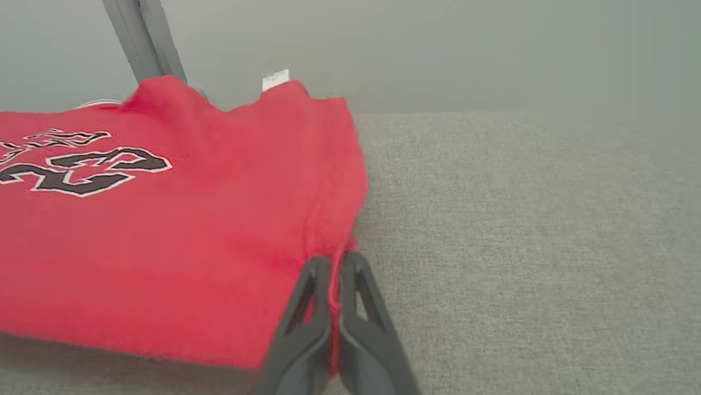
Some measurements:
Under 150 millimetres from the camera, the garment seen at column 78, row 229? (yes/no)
no

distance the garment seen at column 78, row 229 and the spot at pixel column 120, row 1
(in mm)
463 millimetres

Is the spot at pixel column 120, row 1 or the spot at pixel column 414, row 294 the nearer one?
the spot at pixel column 414, row 294

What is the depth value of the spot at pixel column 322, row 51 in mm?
564 millimetres

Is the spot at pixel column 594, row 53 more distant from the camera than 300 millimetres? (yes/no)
yes

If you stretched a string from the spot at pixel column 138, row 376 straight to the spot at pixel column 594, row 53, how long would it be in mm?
580 millimetres

